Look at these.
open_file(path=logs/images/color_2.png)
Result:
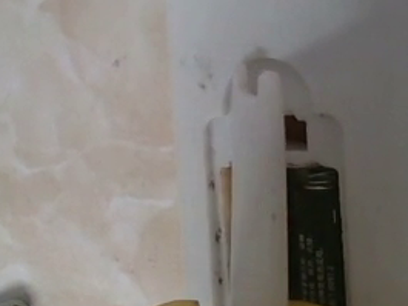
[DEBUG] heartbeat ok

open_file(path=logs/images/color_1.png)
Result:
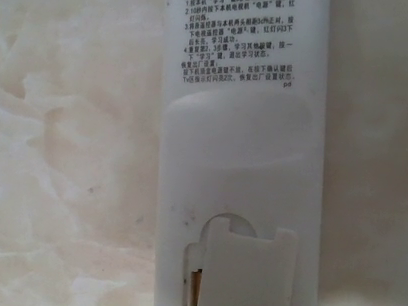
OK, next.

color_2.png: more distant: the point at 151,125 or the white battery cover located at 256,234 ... The point at 151,125
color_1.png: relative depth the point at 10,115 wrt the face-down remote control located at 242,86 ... 4 cm
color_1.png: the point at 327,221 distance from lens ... 12 cm
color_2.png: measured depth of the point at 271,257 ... 8 cm
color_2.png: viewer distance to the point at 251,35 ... 10 cm
